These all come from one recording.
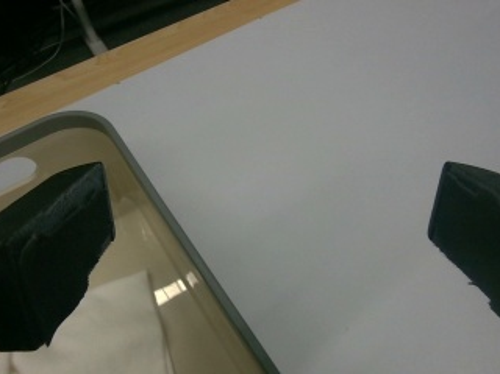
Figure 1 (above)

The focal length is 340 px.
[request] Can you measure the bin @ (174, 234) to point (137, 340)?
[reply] Approximately 9.4cm
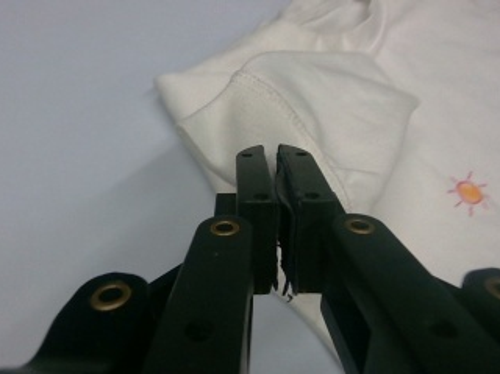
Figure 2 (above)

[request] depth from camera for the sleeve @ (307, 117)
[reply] Approximately 15.2cm
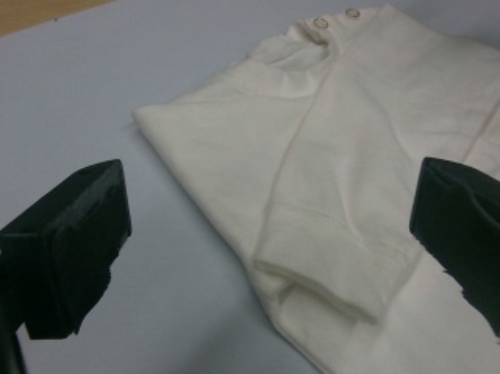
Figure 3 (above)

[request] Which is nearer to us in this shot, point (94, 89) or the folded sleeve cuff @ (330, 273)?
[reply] The folded sleeve cuff @ (330, 273)
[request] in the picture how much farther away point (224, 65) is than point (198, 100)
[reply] Approximately 4.0cm
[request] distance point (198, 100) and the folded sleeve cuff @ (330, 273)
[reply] Approximately 12.8cm
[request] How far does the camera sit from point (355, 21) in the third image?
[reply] Approximately 28.4cm
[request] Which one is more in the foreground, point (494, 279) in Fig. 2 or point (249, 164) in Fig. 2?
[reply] Point (494, 279) in Fig. 2
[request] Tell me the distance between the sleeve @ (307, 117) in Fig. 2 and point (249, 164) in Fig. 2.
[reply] Approximately 5.6cm
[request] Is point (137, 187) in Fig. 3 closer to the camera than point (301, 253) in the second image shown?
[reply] No
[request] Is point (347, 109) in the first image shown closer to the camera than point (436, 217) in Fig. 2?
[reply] No
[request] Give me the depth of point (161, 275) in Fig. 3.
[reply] Approximately 15.6cm
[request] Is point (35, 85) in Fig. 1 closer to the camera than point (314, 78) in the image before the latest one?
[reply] No
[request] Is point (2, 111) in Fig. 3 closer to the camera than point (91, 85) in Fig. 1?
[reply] Yes
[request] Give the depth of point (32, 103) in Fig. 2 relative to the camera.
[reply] Approximately 19.0cm
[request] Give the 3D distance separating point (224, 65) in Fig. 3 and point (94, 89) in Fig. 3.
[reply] Approximately 9.2cm
